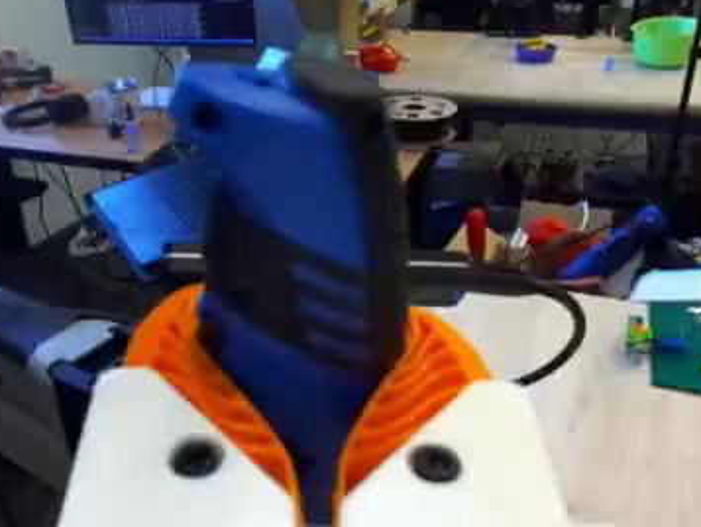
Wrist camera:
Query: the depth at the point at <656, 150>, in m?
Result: 2.75 m
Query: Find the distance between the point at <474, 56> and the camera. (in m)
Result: 2.56 m
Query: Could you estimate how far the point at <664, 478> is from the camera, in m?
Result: 0.60 m
